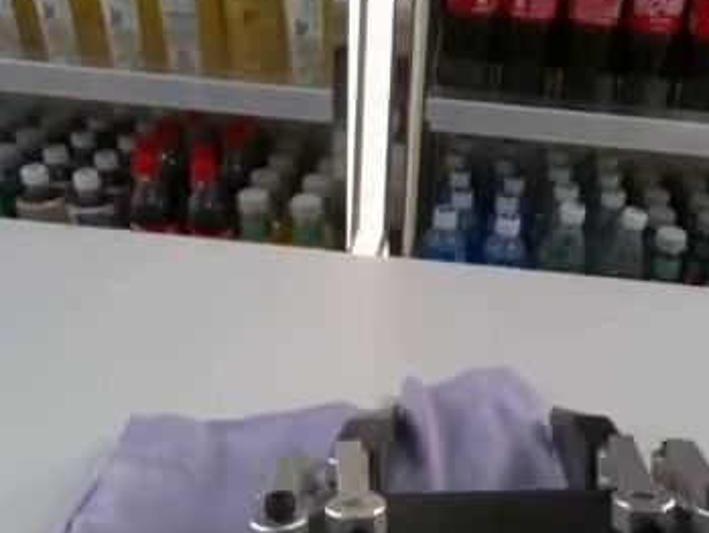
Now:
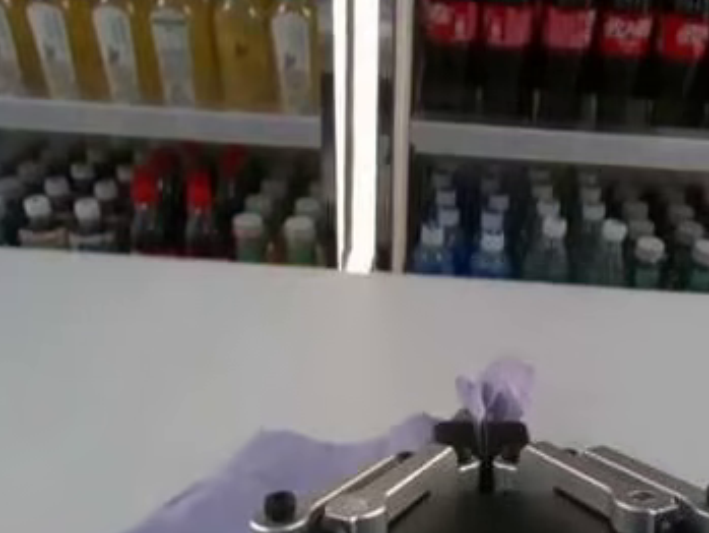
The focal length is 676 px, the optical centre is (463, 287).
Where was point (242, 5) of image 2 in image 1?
out of view
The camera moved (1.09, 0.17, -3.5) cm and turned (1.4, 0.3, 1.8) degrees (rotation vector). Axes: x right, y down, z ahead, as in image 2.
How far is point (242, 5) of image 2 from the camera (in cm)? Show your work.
In image 1: out of view, so can't triangulate
Depth by eye ≈ 79.5 cm
